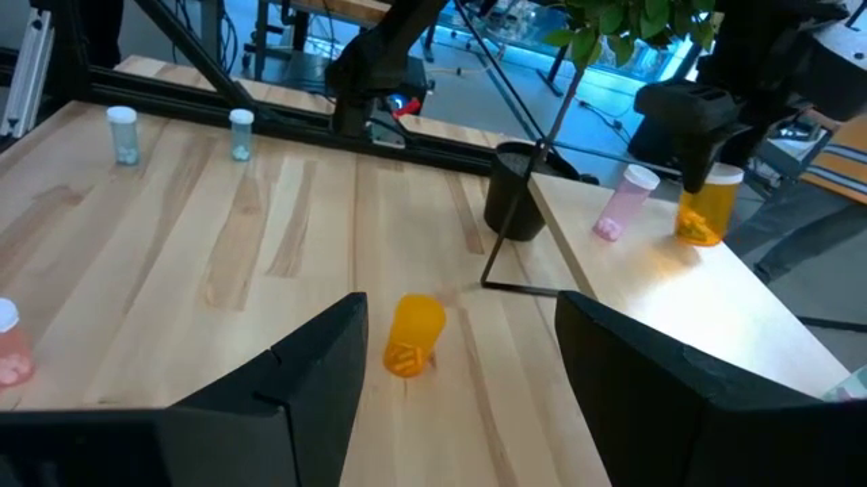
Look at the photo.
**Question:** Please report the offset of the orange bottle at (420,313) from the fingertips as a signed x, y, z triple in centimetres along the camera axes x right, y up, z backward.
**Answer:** (-1.9, -4.2, -25.5)

